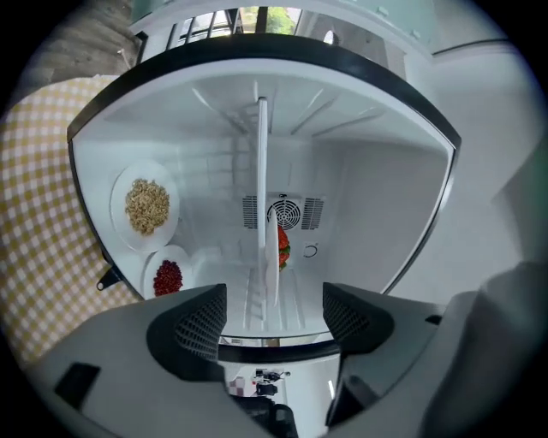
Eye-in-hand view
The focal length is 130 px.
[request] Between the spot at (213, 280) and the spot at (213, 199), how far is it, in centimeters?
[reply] The distance is about 22.1 centimeters.
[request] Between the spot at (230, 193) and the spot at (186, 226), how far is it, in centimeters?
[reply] The distance is about 14.9 centimeters.
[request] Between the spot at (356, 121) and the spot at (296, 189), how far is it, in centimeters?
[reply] The distance is about 19.8 centimeters.
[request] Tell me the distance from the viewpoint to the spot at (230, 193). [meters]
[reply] About 0.284 meters.
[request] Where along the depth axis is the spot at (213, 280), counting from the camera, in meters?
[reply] Maybe 0.323 meters.
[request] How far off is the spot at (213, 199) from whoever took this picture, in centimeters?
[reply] Estimated at 28.6 centimeters.
